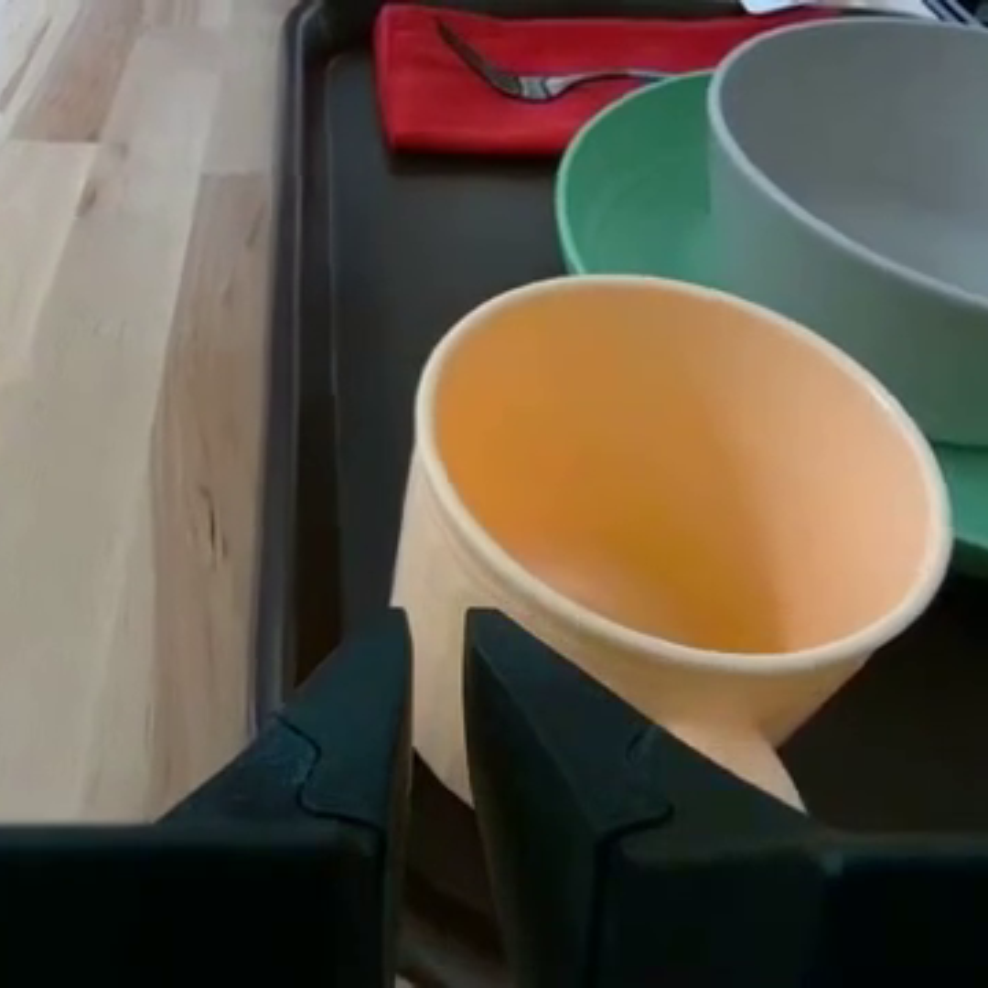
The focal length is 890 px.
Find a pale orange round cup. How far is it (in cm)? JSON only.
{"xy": [679, 503], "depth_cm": 19.3}
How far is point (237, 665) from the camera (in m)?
0.218
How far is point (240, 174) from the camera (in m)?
0.361
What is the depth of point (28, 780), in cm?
19.6
